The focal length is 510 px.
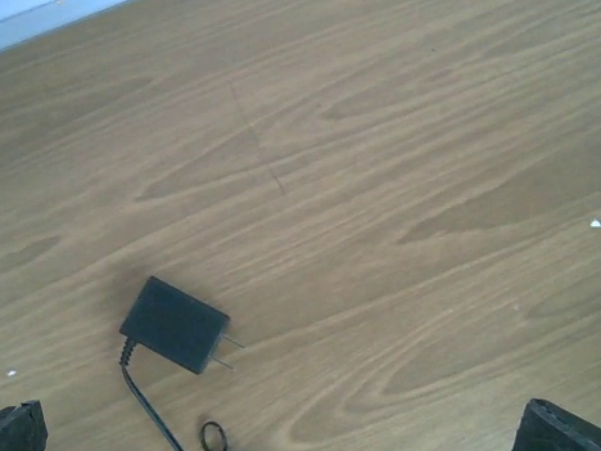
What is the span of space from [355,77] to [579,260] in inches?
7.09

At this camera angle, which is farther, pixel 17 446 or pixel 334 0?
pixel 334 0

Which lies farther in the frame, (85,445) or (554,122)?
(554,122)

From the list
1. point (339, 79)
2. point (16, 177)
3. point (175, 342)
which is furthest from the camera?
point (339, 79)

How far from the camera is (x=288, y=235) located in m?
0.303

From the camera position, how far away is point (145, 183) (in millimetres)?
304

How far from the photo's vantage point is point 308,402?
280 millimetres

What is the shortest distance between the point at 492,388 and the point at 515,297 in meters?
0.056

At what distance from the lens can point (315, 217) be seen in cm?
30.8

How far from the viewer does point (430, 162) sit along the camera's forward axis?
0.323 m

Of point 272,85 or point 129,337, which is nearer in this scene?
point 129,337

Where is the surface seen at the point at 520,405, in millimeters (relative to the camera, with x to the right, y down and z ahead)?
(127, 104, 291)

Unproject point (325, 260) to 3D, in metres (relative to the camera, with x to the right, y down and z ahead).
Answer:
(0.015, 0.021, 0.302)

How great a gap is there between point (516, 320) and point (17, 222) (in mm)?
303

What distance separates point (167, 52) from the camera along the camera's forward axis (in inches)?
12.86

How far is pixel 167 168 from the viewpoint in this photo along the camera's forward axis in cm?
30.7

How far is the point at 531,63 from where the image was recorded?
0.347m

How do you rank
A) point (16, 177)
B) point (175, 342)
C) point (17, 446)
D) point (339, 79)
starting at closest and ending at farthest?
1. point (17, 446)
2. point (175, 342)
3. point (16, 177)
4. point (339, 79)

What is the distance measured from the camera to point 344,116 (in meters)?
0.326

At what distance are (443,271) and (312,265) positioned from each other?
7.9 cm

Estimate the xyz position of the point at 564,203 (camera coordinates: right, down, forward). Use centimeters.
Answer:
(16.5, -1.3, 32.4)

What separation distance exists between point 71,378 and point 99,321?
0.035 m

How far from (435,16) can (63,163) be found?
261 millimetres
